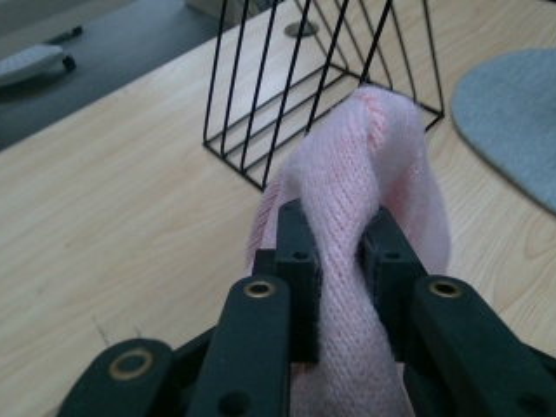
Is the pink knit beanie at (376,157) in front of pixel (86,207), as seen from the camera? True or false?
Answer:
true
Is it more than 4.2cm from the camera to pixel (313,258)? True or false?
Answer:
true
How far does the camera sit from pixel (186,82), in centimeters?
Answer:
46.9cm, roughly.
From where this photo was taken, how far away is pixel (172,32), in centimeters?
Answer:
180.9cm, roughly.
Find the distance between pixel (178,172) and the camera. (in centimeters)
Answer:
37.2cm.
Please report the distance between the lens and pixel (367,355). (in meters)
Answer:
I'd estimate 0.076m.
